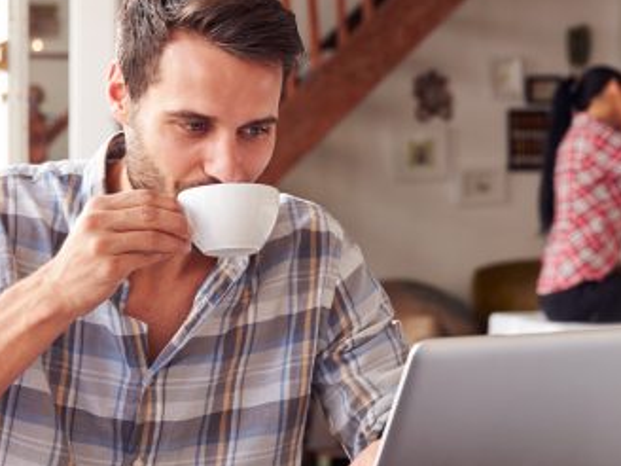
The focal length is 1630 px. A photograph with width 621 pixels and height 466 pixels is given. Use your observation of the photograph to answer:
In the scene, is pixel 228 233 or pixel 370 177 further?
pixel 370 177

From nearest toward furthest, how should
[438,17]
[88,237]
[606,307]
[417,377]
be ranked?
[417,377], [88,237], [606,307], [438,17]

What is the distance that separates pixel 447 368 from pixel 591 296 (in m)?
4.04

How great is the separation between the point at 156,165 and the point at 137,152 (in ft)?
0.17

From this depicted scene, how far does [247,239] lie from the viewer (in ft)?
4.74

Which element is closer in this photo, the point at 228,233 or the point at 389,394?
the point at 228,233

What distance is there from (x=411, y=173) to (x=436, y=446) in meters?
6.83

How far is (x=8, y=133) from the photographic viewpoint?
3036mm

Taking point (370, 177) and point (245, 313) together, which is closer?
point (245, 313)

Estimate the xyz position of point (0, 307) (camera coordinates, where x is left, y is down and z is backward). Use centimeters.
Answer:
(27, 7, -143)

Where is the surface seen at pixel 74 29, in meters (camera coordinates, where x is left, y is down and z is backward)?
(0.57, -0.49, -3.93)

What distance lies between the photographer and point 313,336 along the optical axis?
1.74 m

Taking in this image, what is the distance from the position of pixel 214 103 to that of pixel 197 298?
210mm

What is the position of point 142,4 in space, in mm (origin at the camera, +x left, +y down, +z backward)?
(168, -229, -1635)

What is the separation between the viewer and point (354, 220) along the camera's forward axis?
7.84 meters

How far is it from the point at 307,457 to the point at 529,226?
76.1 inches

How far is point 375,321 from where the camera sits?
180cm

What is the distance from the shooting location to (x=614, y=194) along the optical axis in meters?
5.09

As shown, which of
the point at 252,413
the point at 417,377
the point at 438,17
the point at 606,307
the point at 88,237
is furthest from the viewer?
the point at 438,17

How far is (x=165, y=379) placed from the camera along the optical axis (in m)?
1.64

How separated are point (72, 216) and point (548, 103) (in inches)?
263

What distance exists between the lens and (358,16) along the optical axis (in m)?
7.75

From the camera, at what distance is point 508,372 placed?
1.15 meters
